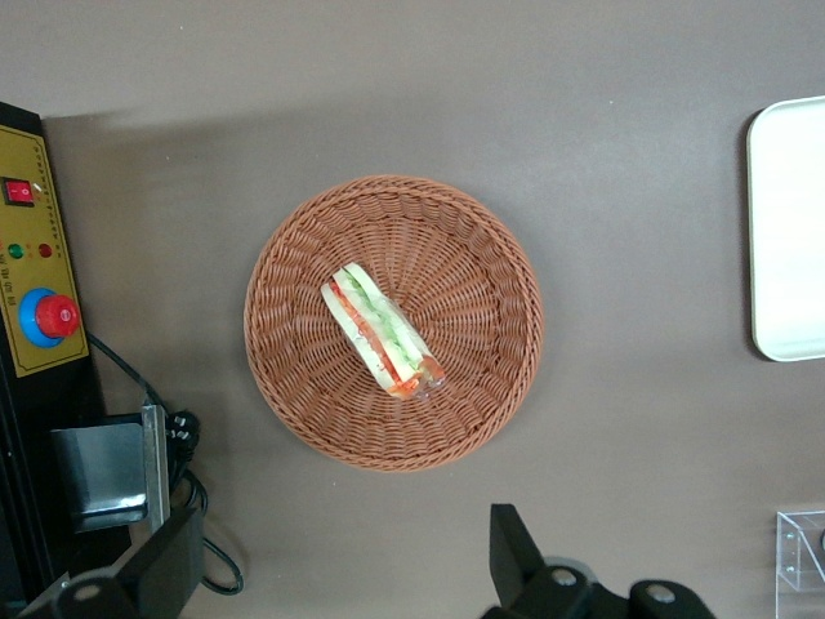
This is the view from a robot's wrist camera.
the sandwich at pixel (378, 329) aperture needed:
5.2cm.
measured depth of the sandwich at pixel (378, 329):
44.9cm.
